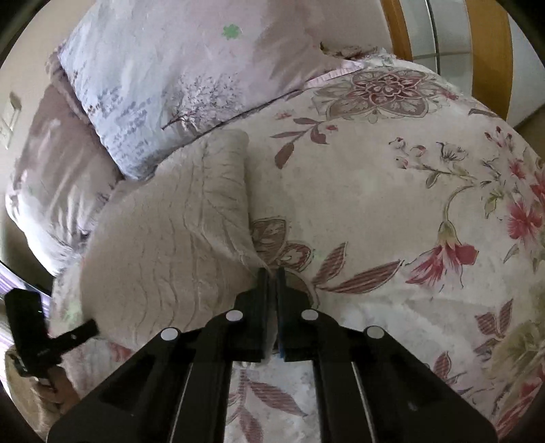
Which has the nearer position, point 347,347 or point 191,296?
point 347,347

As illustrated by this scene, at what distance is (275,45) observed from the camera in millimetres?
212

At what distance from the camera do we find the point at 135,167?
0.311 m

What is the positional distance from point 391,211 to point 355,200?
2.9 cm

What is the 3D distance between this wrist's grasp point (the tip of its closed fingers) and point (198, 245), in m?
0.054

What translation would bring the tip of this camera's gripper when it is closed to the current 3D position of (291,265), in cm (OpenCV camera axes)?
(1.3, -0.8, 1.0)

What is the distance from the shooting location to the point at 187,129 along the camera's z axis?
0.965ft

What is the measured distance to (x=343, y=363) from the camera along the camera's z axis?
51 mm

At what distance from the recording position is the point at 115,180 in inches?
13.07

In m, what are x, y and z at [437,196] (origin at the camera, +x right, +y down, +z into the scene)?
(0.123, -0.019, 0.118)

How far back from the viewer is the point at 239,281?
124 mm

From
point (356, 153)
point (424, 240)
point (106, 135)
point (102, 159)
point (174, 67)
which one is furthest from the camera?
point (102, 159)

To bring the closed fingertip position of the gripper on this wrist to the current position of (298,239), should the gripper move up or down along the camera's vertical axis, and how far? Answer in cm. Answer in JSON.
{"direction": "up", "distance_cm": 2.5}

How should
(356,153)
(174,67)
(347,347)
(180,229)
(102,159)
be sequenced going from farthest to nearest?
1. (102,159)
2. (174,67)
3. (356,153)
4. (180,229)
5. (347,347)

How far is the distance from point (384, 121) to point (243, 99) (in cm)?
20.0

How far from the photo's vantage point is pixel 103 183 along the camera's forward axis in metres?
0.311

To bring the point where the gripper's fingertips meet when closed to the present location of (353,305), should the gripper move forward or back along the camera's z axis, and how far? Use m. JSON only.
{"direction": "back", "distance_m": 0.019}

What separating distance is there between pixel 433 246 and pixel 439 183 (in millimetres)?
55

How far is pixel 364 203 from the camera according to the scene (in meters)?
0.141

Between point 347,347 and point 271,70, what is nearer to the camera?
point 347,347

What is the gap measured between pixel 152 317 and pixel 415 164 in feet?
0.775

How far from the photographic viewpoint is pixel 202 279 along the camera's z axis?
125 mm

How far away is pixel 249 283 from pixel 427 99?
282 mm

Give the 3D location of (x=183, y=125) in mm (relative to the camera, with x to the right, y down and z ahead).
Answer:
(-139, -154, 285)

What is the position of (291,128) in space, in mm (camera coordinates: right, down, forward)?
(23, -111, 229)

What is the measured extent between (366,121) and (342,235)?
5.36 inches

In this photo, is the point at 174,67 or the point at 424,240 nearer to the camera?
the point at 424,240
